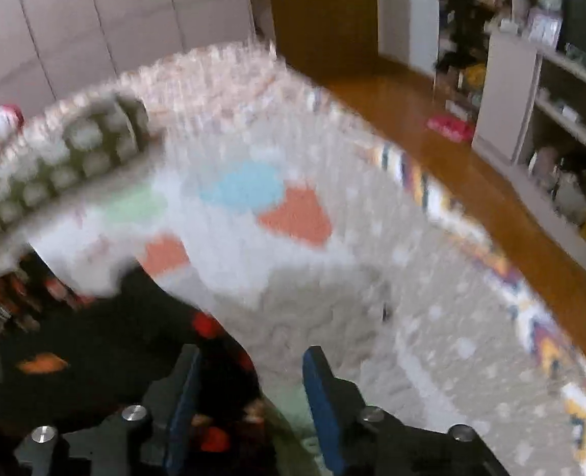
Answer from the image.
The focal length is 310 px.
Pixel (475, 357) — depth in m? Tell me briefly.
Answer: Somewhere near 0.192 meters.
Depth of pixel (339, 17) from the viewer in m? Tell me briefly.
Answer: 2.213 meters or so.
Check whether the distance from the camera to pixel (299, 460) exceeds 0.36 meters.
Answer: No.
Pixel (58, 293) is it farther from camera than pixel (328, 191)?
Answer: No.
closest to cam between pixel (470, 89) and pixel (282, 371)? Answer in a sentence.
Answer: Pretty sure it's pixel (282, 371).
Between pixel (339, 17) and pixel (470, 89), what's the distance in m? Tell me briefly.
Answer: Roughly 1.364 meters in a straight line.
